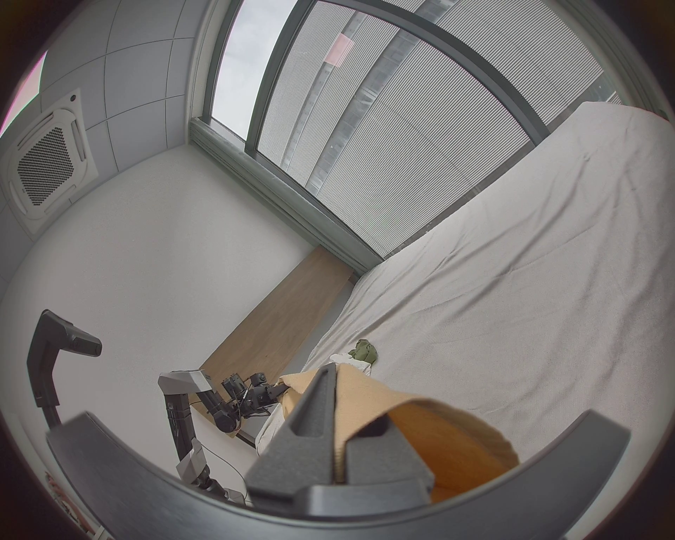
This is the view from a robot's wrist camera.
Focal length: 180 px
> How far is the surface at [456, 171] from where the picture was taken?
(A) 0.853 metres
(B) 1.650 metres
A
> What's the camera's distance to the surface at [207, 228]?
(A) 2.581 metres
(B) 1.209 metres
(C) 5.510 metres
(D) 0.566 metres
B
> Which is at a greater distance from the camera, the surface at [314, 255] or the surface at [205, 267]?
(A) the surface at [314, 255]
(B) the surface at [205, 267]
A
